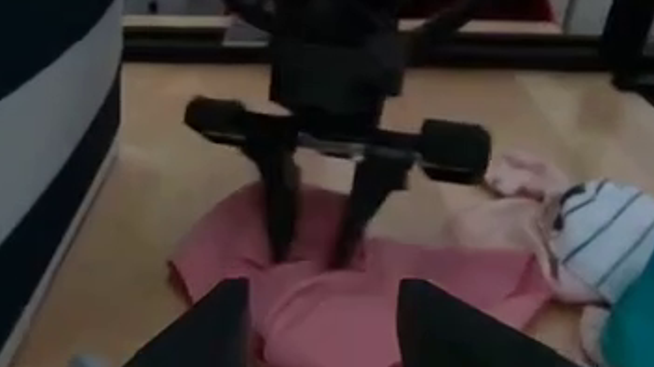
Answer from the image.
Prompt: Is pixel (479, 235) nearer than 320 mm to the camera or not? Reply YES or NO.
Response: NO

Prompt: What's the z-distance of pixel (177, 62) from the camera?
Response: 673 mm

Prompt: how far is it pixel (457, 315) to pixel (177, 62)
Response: 632 mm

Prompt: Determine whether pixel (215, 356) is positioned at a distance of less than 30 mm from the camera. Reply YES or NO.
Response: NO

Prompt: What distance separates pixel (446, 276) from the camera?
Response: 372 mm

